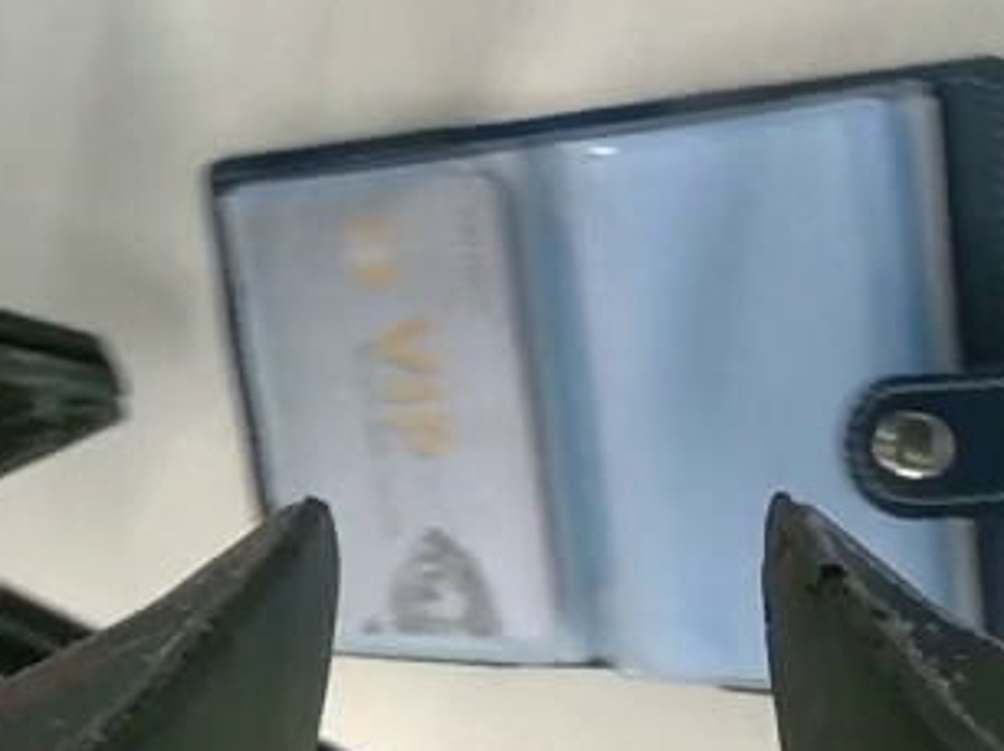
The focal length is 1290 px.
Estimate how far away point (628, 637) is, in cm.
23.0
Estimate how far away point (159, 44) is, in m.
0.262
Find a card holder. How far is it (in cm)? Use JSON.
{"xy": [549, 349], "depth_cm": 22.6}
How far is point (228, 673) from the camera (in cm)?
10.0
